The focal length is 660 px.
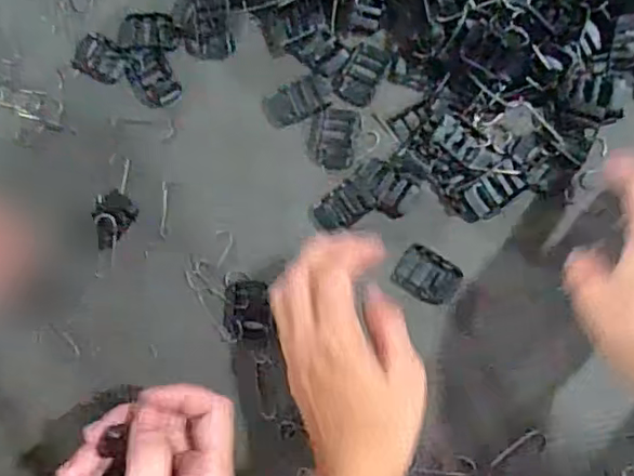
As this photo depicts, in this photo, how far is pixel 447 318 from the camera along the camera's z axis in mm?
408

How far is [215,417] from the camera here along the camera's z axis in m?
0.35

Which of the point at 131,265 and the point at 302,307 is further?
the point at 131,265

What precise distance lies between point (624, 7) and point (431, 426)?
0.913 ft

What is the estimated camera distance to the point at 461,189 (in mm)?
405

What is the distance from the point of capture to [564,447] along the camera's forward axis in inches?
15.44

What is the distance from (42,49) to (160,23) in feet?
0.30

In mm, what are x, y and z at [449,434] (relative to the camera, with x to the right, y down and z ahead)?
(82, 122, 405)

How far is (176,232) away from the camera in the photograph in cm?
44.6

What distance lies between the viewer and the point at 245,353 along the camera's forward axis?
0.43 meters

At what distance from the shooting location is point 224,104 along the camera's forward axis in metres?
0.45

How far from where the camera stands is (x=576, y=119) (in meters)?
0.40

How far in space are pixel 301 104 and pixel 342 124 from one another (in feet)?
0.10

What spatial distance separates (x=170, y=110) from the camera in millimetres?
454

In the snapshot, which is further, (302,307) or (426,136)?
(426,136)

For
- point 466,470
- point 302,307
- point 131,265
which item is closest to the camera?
point 302,307

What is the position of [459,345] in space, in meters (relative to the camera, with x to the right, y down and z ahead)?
(0.089, 0.067, 0.407)

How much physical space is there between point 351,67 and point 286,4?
58 millimetres

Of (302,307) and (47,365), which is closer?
(302,307)

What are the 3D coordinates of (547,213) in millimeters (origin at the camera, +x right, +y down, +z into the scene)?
(143, -15, 404)

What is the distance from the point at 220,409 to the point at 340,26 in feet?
0.83

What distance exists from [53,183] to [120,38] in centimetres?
11.1

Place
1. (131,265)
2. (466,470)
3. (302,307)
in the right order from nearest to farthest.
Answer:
(302,307) → (466,470) → (131,265)
